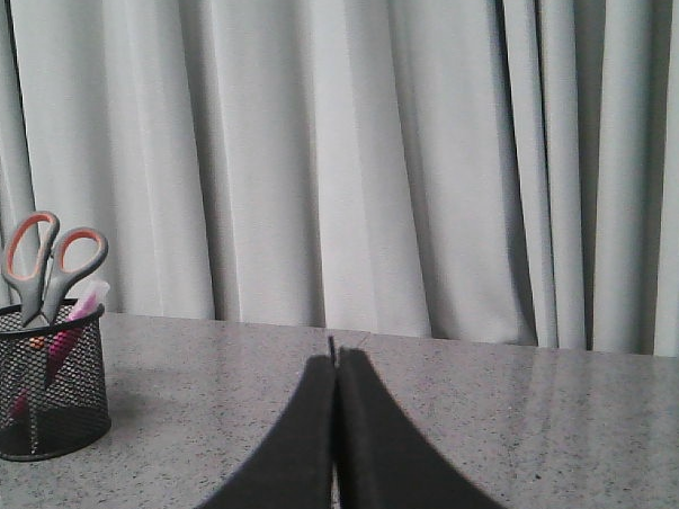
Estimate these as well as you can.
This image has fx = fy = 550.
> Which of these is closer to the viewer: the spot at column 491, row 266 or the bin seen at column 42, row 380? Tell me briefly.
The nearer one is the bin seen at column 42, row 380.
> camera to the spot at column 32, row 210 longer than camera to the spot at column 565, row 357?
Yes.
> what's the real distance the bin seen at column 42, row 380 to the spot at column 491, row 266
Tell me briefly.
roughly 466 mm
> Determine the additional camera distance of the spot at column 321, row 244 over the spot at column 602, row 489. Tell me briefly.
About 339 mm further away.
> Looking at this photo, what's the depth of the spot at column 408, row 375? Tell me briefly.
530 mm.
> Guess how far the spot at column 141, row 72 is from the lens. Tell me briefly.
Somewhere near 680 mm.
